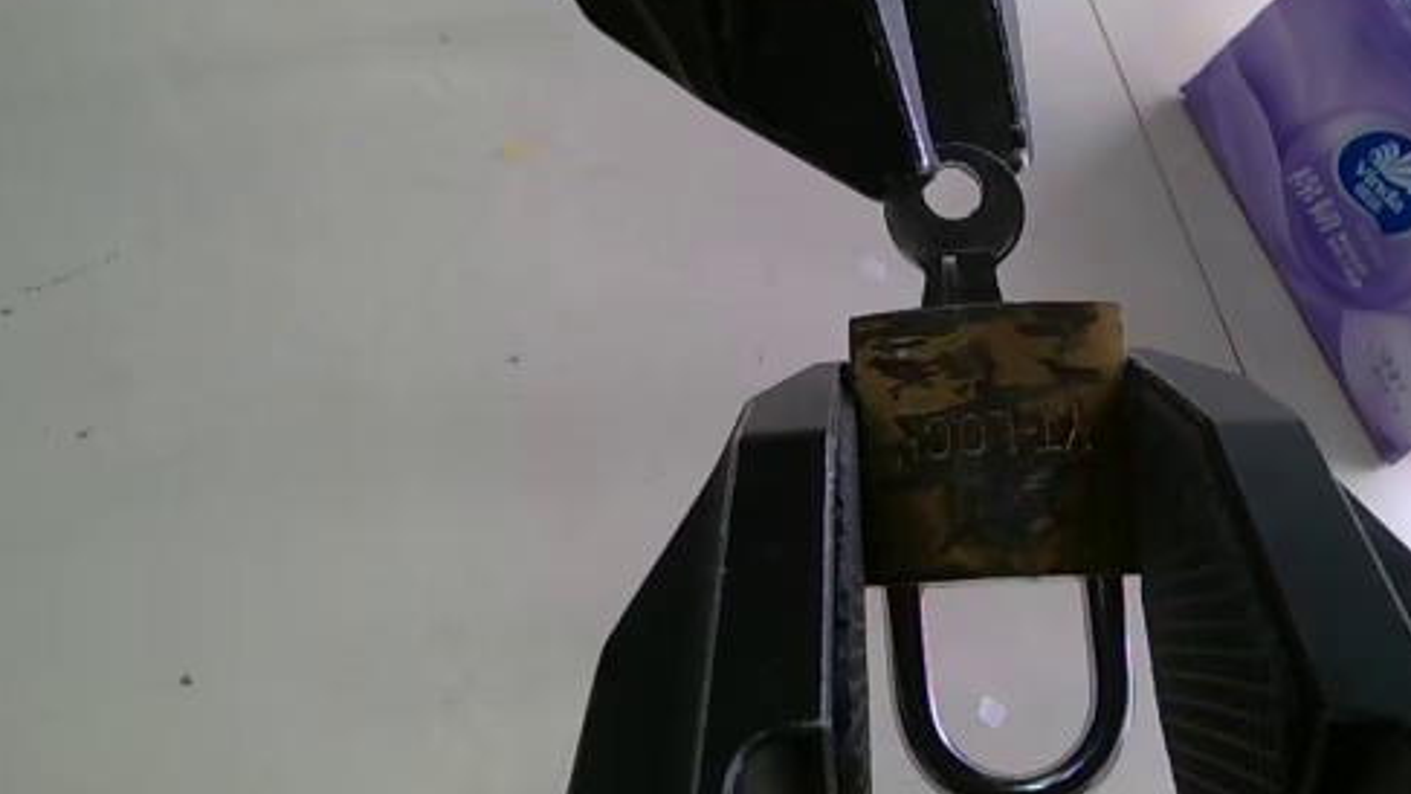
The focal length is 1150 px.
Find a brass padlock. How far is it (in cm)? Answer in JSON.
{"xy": [995, 436], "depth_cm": 9.4}
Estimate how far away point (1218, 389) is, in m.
0.086
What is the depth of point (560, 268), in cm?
21.3
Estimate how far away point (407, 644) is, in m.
0.175
